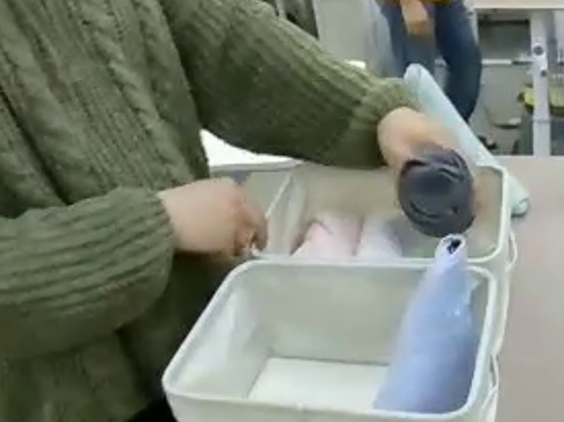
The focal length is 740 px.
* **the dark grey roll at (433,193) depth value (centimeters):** 84.6
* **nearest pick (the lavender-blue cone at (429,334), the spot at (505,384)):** lavender-blue cone at (429,334)
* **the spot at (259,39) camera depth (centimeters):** 89.6
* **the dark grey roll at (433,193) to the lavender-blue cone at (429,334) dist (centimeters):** 23.6
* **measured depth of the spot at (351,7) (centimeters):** 434.8
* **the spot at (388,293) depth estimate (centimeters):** 77.3
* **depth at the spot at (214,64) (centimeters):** 89.7
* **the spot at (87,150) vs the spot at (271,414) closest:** spot at (271,414)
